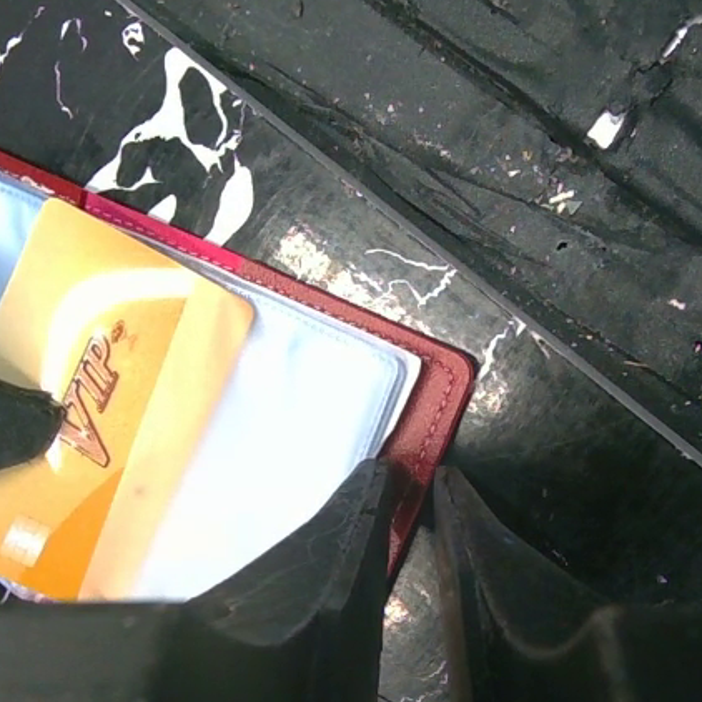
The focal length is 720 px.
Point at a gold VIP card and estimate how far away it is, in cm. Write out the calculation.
Position in the image: (118, 333)
Edges: (0, 576), (156, 254)
Span in pixels = √((156 - 0)² + (576 - 254)²) = 358 px
True span ≈ 8.4 cm
Distance from the camera = focal length × true span / span in pixels = 720 × 8.4 / 358 = 16.9 cm
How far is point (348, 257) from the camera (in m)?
0.154
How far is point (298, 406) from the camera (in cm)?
15.2
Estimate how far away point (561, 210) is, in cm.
15.5
